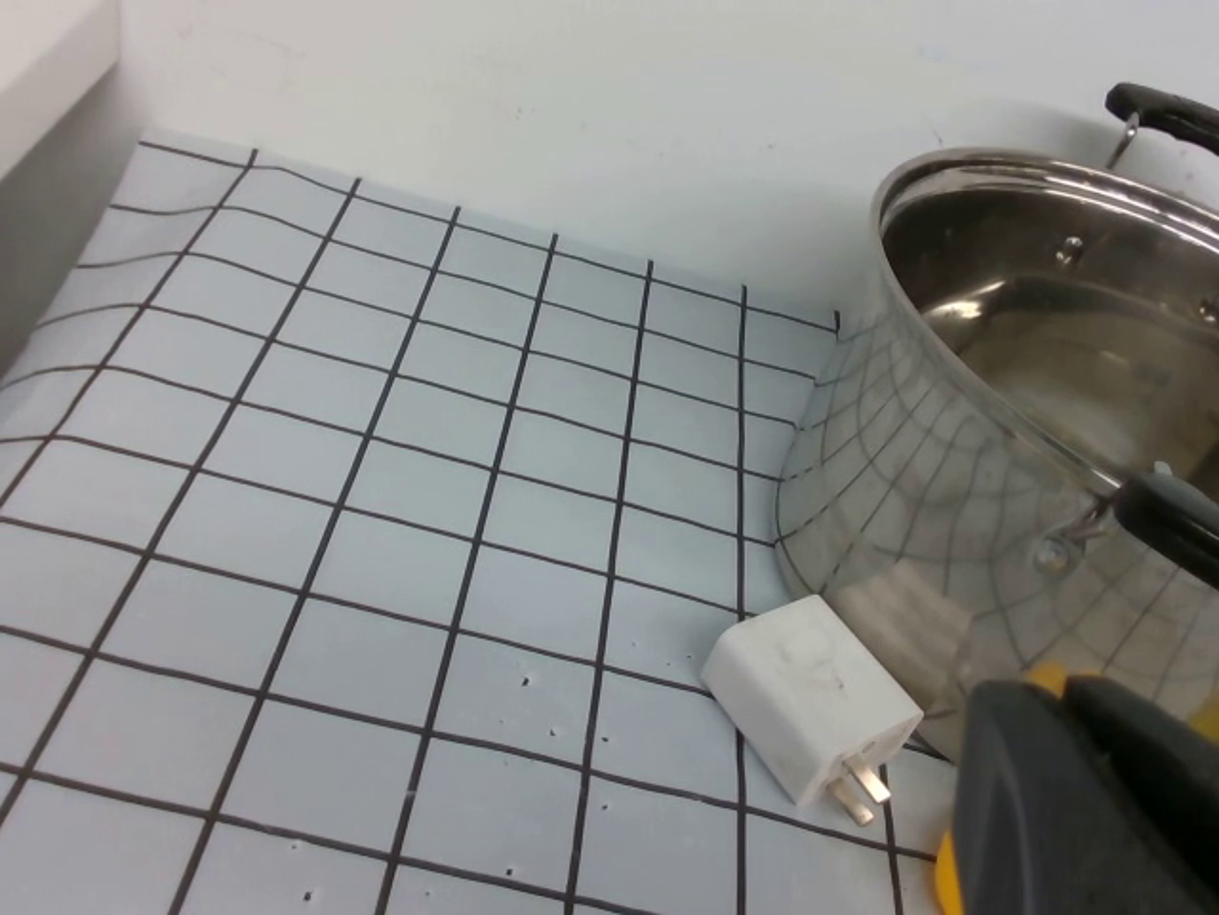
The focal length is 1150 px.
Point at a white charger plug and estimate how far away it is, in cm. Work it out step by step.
Position in the image: (818, 700)
Endpoints: (739, 623), (889, 791)
Size in the image = sqrt((889 - 739)^2 + (791 - 623)^2) = 225 px
Real size ≈ 7.1 cm
Depth = focal length * real size / size in the image = 1150 * 7.1 / 225 = 36.3 cm
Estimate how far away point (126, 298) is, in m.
0.457
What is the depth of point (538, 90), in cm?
53.2
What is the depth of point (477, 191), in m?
0.565
